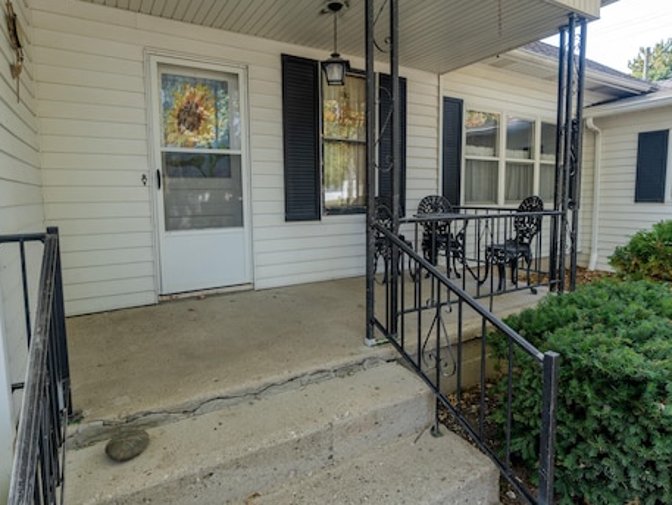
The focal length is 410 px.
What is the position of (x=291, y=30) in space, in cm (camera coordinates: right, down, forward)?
(-39, -200, 367)

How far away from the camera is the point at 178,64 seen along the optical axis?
348cm

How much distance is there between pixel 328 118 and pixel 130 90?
5.99ft

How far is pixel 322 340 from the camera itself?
8.88 feet

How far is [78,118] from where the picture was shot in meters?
3.14

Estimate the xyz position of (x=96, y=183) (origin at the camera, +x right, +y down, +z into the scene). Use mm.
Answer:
(-1853, -540, 3250)

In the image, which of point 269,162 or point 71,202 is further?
point 269,162

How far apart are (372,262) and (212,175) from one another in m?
1.89

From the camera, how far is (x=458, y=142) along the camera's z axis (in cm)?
520

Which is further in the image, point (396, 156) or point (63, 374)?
point (396, 156)

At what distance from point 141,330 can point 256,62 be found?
2521mm

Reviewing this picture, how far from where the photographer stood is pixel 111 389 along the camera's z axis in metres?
2.11

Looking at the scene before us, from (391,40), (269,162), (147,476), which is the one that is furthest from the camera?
(269,162)

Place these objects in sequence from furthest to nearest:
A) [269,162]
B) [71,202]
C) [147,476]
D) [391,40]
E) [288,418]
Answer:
1. [269,162]
2. [71,202]
3. [391,40]
4. [288,418]
5. [147,476]

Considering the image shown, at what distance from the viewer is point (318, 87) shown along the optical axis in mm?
4086

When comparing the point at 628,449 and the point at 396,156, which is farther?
the point at 396,156

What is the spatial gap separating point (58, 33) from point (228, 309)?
239 centimetres

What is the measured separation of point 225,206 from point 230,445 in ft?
8.07

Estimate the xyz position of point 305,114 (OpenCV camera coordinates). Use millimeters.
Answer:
(-298, -1357, 4025)

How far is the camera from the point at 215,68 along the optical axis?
362cm

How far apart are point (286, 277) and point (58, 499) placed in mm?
2807

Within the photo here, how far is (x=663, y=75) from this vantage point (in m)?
28.0

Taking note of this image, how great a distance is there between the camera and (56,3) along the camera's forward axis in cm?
300
